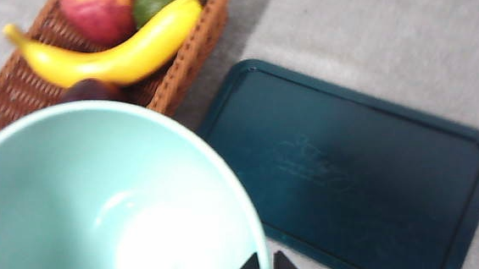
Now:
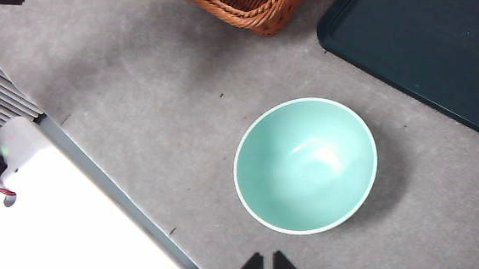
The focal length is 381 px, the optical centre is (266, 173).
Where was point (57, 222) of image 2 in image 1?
out of view
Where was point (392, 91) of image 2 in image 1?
hidden
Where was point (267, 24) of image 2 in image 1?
hidden
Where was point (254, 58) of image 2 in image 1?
hidden
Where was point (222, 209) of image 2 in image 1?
out of view
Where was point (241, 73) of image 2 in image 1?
hidden
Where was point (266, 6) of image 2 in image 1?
hidden
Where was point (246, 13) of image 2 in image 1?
hidden
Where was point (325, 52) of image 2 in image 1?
hidden
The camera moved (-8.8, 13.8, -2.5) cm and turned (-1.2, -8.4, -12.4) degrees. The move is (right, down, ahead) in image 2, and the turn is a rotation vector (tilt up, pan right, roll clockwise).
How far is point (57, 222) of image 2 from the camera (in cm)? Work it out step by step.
In image 1: out of view, so can't triangulate
Depth by eye ≈ 43.4 cm
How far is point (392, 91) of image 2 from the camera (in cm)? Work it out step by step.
In image 1: hidden, so can't triangulate
Depth by eye ≈ 37.1 cm
